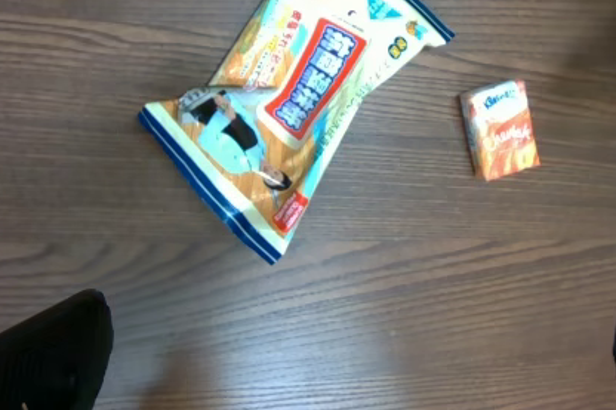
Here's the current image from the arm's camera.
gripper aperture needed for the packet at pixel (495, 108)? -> It measures about 5.6 cm.
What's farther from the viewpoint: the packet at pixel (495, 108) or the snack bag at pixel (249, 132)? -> Probably the packet.
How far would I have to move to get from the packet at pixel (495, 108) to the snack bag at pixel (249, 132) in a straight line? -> 20.8 cm
